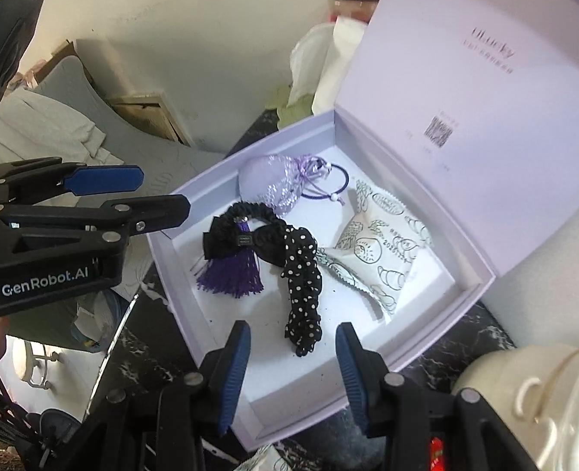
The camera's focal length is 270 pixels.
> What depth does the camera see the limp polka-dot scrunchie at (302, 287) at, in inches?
Roughly 8.2 inches.
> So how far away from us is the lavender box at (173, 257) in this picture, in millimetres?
Roughly 256 millimetres.
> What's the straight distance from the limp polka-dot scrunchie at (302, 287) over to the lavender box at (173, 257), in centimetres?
Roughly 14.1 centimetres.
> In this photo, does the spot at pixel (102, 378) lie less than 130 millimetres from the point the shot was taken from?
No.
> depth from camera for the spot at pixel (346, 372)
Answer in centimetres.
Roughly 9.3 centimetres.
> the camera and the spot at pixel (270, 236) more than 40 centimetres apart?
No.
